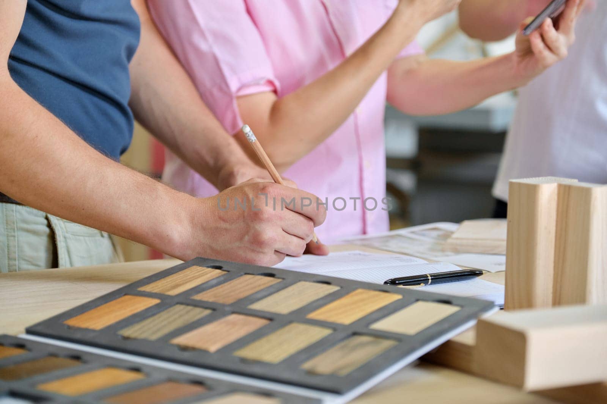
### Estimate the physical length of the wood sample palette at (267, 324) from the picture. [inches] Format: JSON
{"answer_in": 14.3}

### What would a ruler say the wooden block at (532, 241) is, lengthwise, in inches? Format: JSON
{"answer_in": 4.3}

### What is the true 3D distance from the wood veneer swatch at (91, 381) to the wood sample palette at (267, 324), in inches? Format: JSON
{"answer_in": 5.7}

